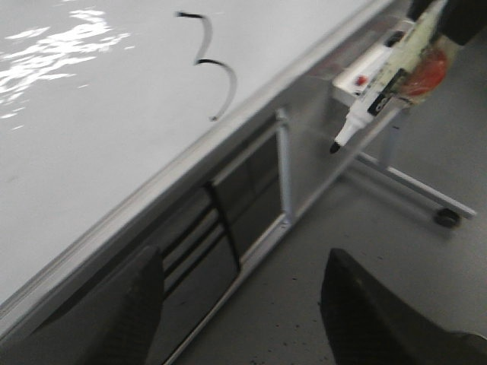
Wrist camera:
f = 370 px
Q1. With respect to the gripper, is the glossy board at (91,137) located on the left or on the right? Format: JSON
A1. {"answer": "left"}

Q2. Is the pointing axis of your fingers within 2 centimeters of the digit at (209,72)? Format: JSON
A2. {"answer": false}

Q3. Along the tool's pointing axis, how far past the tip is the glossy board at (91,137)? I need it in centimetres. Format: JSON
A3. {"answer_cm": 19}

